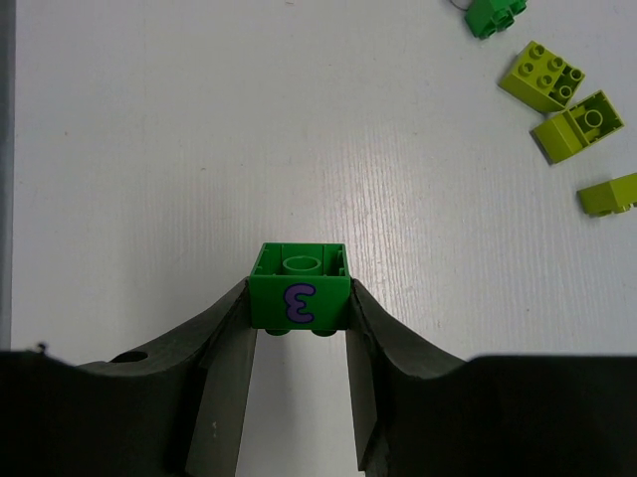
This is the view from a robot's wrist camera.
- Along the camera's axes, how far is it from the green brick at pixel x=591, y=119 to the green lego at pixel x=300, y=282 in each of left/right, up/down and forward/back? Report lengths in m.
= 0.206 left, then 0.104 down, then 0.163 back
- Does the green brick at pixel x=591, y=119 come in wider than 0.07 meters? Answer yes or no.
= no
